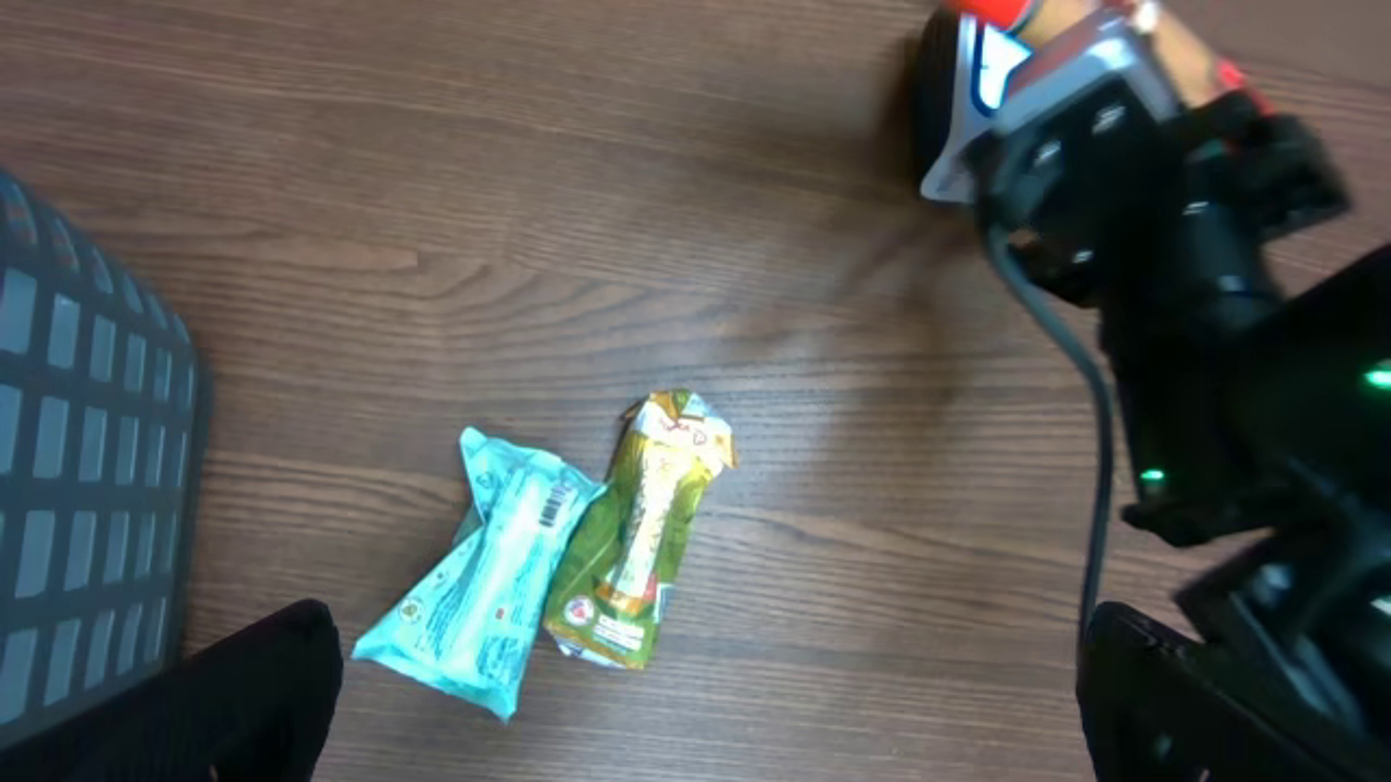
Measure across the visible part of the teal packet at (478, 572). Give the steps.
Actual span ≈ 12.2 cm
Endpoints: (431, 686), (529, 449)
Span in the image = √((529 - 431)² + (686 - 449)²) = 256 px
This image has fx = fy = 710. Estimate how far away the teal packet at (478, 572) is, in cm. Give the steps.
Depth = focal length · actual span / span in the image = 710 · 12.2 / 256 = 33.8 cm
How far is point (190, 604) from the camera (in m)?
0.348
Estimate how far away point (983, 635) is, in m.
0.414
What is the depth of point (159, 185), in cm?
38.2
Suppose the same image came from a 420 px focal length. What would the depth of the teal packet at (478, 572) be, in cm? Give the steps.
Depth = focal length · actual span / span in the image = 420 · 12.2 / 256 = 20.0 cm
